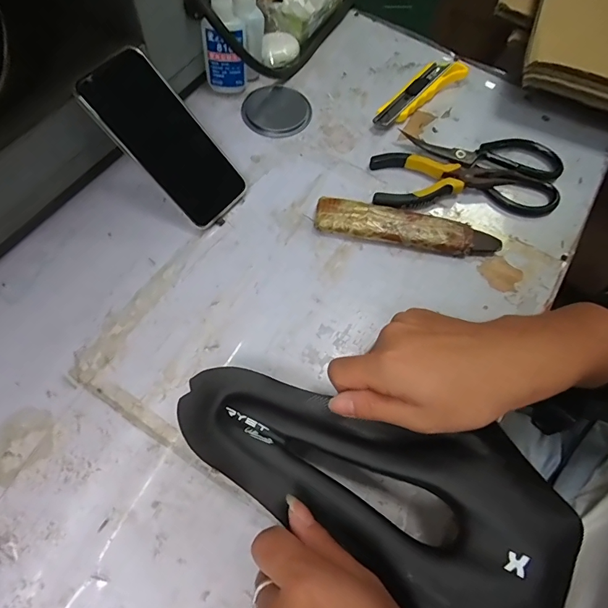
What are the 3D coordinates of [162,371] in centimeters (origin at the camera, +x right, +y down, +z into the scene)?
(-12.3, 5.8, 35.2)

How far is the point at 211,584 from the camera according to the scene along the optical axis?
0.291m

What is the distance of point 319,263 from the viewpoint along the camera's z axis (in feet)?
1.326

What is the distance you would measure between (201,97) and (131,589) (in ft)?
1.618

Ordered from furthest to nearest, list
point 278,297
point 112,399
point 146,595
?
point 278,297, point 112,399, point 146,595

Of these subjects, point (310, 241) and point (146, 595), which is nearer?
point (146, 595)

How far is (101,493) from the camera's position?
312 mm

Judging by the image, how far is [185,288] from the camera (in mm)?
386

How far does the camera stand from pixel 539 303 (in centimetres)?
39.4

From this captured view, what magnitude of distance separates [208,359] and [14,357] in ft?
0.542

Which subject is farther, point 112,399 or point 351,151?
point 351,151

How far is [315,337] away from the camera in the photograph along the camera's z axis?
0.371m

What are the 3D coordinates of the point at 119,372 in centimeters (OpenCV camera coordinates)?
(-15.9, 6.0, 34.8)

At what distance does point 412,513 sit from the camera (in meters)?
0.312

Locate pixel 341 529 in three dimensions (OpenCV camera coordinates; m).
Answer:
(0.025, 0.150, 0.270)

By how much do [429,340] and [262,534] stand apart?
6.43 inches

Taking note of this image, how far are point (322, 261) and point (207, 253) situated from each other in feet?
0.377

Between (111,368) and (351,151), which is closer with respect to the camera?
(111,368)

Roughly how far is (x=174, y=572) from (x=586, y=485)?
1.416 ft

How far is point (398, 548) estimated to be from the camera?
0.261 m

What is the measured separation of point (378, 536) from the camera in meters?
0.265

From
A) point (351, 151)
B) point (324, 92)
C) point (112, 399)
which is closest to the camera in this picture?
point (112, 399)

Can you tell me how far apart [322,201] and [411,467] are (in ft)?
0.862
